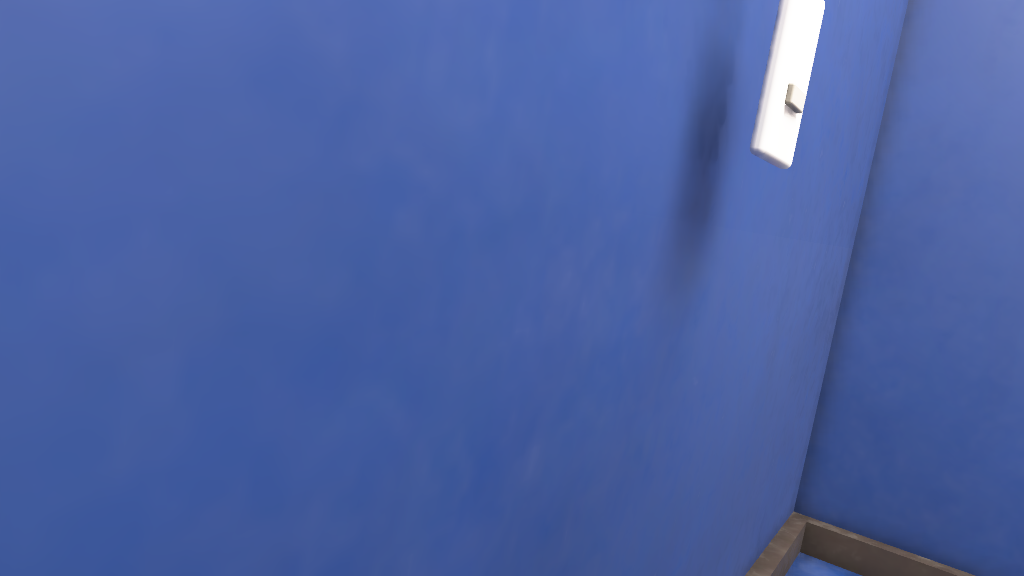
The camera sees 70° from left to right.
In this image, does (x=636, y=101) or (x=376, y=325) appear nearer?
(x=376, y=325)

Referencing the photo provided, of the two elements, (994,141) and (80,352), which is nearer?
(80,352)

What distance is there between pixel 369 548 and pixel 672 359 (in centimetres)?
35.6

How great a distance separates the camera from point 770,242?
0.81 metres

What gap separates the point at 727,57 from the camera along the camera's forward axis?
57.3 cm

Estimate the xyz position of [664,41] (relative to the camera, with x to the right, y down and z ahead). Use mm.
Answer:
(97, -157, 469)

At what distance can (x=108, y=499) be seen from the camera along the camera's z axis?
8.38 inches

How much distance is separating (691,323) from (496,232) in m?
0.33

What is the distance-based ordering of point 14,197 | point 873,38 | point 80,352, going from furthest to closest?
1. point 873,38
2. point 80,352
3. point 14,197

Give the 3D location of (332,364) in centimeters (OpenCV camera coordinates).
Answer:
(-6.8, 2.9, 27.8)

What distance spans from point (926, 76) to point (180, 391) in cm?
138.5

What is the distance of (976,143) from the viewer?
1.24m

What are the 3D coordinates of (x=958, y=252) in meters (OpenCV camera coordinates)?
(0.759, -0.060, 1.252)

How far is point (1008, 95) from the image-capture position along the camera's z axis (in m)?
1.21

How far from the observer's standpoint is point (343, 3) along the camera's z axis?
0.811 feet

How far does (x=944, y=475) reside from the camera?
1.27 metres

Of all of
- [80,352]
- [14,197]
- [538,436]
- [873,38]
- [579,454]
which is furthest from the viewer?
[873,38]

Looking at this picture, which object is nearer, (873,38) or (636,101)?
(636,101)

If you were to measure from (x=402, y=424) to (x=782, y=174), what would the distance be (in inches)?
23.99

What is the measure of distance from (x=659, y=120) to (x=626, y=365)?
17.2 centimetres

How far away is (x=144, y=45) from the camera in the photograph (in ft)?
0.64

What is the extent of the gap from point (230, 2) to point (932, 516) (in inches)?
56.10

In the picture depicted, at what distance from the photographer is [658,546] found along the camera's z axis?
2.273ft
